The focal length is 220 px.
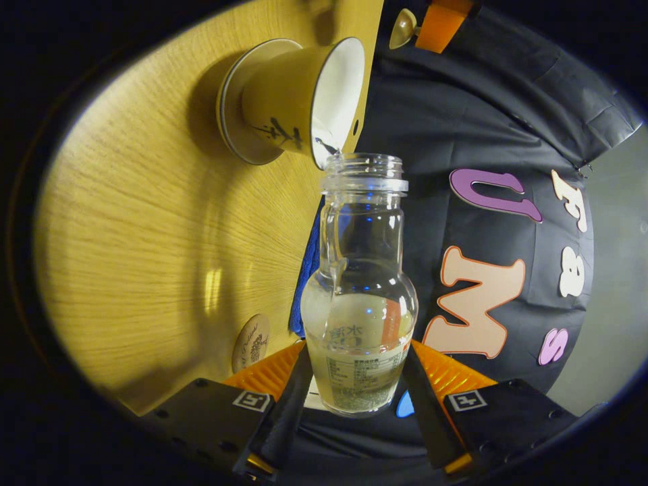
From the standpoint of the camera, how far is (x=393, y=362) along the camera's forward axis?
8.9 centimetres

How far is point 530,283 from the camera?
0.475 metres

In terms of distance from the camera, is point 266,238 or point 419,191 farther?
point 419,191

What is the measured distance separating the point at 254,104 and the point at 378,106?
2.669 ft

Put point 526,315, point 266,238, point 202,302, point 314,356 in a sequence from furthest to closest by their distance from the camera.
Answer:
1. point 526,315
2. point 266,238
3. point 202,302
4. point 314,356

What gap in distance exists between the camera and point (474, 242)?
54.4 centimetres

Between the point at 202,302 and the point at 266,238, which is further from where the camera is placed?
the point at 266,238

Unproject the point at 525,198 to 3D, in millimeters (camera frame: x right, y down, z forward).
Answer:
(731, -200, 525)

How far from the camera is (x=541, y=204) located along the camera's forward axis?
1.688 ft

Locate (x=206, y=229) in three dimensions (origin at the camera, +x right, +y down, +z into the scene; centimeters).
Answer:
(-8.0, -1.0, 13.0)

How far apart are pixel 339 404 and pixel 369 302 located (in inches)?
3.69

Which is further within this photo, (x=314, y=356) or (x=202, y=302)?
(x=202, y=302)

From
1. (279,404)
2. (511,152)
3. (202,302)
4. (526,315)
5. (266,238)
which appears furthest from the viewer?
(511,152)

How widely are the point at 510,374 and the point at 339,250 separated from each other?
90.1 cm

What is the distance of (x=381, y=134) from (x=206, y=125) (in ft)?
2.410

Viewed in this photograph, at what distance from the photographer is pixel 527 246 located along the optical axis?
50.2 cm

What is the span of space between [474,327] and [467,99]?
3.157 ft

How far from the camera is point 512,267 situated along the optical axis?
19.68 inches

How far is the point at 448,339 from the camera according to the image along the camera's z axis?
0.500 meters

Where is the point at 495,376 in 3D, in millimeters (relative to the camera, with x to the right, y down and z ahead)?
(565, 537, 424)

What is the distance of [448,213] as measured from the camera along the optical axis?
578mm

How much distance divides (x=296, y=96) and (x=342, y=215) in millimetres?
59

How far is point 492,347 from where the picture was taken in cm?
45.8
